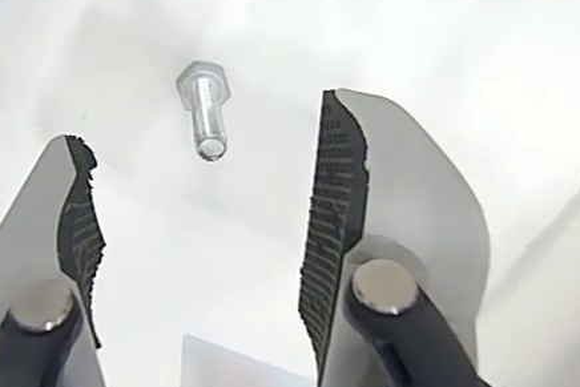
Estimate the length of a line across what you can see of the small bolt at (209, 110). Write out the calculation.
True span ≈ 2.7 cm
Edges: (195, 62), (223, 155)
Apparent span = sqrt((223 - 195)^2 + (155 - 62)^2) = 97 px
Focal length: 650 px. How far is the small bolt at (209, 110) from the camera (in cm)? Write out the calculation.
Depth = focal length * true span / apparent span = 650 * 2.7 / 97 = 18.1 cm
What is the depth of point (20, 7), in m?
0.171
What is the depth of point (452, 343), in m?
0.081
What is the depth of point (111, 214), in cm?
20.3
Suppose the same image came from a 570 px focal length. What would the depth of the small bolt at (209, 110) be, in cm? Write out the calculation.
Depth = focal length * true span / apparent span = 570 * 2.7 / 97 = 15.9 cm
